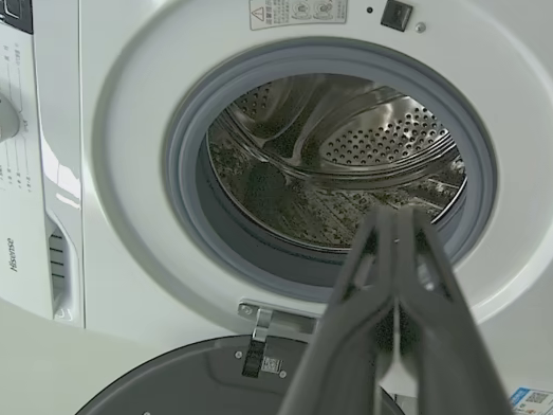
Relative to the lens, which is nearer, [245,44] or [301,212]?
[245,44]

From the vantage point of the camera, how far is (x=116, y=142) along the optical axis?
0.541 metres

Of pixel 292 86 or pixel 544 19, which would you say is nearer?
pixel 544 19

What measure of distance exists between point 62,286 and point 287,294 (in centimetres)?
26.5

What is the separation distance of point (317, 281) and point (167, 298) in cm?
17.8

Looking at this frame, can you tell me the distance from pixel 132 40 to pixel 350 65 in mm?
179

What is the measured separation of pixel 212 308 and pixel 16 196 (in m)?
0.248

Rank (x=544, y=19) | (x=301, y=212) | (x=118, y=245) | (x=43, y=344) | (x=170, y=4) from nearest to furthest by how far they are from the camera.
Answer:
(x=544, y=19)
(x=170, y=4)
(x=118, y=245)
(x=301, y=212)
(x=43, y=344)

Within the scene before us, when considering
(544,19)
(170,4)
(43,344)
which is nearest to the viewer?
(544,19)

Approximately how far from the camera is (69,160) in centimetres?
55.4

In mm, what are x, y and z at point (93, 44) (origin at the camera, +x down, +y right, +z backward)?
(-135, -148, -465)

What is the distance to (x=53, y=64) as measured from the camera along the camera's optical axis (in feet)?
1.605

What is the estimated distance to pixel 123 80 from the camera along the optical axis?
0.491 m

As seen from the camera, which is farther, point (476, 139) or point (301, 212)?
point (301, 212)

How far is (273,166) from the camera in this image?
94.8cm

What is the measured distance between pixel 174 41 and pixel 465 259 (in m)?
0.373

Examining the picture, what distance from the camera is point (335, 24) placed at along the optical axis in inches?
16.86

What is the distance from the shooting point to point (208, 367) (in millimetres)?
638

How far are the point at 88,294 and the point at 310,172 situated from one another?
426mm

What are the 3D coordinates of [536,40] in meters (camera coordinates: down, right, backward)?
(-0.134, 0.205, -0.379)

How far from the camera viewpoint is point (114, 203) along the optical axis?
1.956 ft

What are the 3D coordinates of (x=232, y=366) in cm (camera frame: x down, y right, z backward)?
(18.6, -4.9, -64.0)

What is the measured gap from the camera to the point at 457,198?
1.771ft
